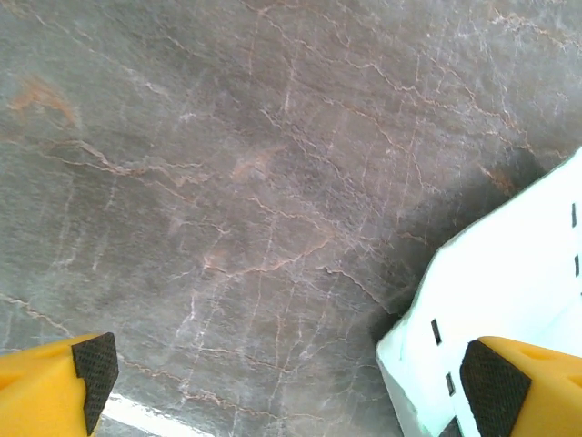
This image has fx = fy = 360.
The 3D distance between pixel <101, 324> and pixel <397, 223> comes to fifteen centimetres.
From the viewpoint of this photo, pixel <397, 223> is nineteen centimetres away.
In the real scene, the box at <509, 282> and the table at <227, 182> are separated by twenty centimetres, point to point.
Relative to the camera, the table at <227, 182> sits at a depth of fifteen centimetres.
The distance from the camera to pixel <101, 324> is thirteen centimetres.
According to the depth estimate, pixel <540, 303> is twenty-six centimetres from the camera.
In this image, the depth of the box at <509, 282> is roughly twenty-three centimetres.
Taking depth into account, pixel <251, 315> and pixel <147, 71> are eleven centimetres apart.
